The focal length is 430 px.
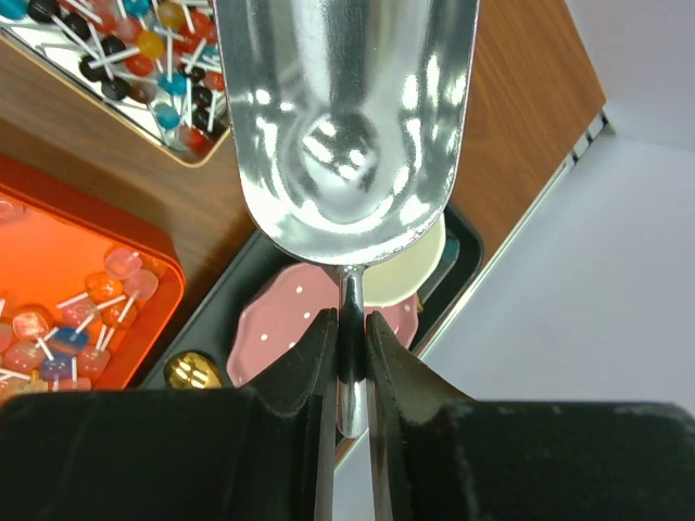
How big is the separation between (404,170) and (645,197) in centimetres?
49.3

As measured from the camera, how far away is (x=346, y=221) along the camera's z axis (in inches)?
4.53

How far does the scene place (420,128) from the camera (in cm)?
10.8

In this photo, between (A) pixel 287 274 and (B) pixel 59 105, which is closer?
(B) pixel 59 105

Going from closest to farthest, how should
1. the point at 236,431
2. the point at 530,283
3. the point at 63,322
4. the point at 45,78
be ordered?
the point at 236,431, the point at 45,78, the point at 63,322, the point at 530,283

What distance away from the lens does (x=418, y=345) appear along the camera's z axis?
0.47 metres

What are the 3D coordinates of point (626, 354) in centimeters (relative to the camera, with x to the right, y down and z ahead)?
(27.1, 8.7, 42.5)

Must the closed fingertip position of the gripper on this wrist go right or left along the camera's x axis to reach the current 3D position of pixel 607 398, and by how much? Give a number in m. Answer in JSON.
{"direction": "right", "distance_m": 0.250}

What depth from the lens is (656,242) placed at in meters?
0.45

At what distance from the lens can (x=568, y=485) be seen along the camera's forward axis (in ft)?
0.10

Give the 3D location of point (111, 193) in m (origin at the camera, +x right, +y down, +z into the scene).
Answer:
(-0.165, -0.050, 0.285)

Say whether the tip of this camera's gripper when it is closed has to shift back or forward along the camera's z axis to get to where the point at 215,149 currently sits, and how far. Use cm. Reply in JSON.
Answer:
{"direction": "forward", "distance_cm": 13.5}

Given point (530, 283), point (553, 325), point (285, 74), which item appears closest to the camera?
point (285, 74)

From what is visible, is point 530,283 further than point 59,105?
Yes

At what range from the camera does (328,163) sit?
10.8 cm

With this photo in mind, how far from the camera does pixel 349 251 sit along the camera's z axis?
0.390ft

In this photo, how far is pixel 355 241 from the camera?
11.8 centimetres

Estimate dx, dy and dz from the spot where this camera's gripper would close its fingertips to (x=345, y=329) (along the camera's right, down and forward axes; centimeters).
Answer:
(-0.2, 0.0, -2.2)

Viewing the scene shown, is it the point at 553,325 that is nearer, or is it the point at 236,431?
the point at 236,431

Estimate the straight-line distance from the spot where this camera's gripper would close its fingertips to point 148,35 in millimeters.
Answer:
215

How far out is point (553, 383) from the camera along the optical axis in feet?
1.50

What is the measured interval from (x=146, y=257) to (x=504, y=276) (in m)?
0.42

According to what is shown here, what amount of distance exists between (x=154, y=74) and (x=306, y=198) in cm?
20.6

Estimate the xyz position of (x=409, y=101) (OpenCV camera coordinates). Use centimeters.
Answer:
(1.3, -4.1, 10.4)

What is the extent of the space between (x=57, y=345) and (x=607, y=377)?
0.48 meters

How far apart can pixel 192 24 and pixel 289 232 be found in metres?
0.20

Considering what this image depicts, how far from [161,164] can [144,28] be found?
8.4cm
